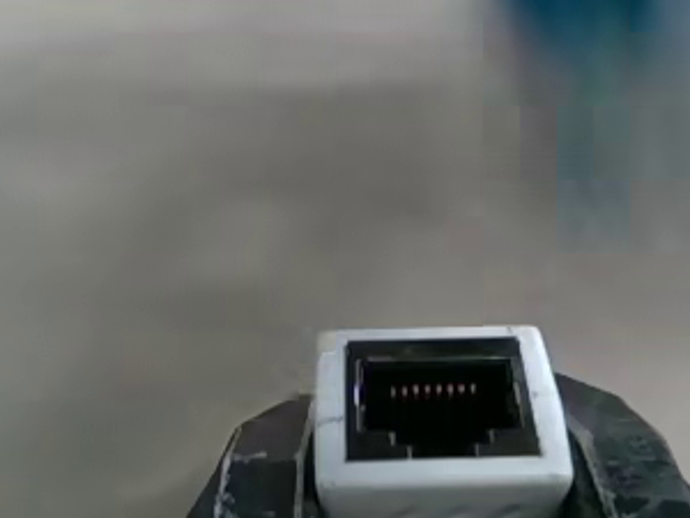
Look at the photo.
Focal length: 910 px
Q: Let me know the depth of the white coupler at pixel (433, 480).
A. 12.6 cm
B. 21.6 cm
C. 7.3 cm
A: C.
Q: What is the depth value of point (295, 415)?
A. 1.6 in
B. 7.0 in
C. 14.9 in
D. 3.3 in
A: D.
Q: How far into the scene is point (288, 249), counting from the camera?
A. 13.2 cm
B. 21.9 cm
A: A.
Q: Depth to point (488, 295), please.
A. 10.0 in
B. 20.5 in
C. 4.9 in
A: C.
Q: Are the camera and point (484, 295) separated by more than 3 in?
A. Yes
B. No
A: A.
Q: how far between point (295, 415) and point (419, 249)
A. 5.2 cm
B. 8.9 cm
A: A.
